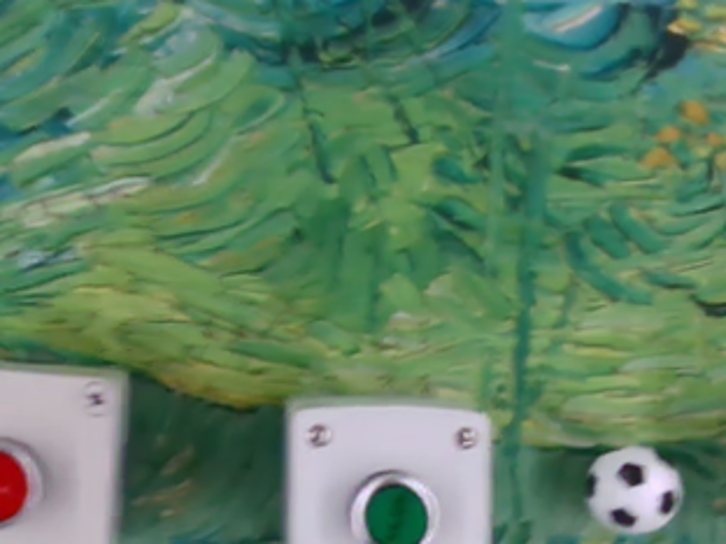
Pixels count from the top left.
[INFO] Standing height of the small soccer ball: 3.2 cm
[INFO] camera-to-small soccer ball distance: 40.6 cm
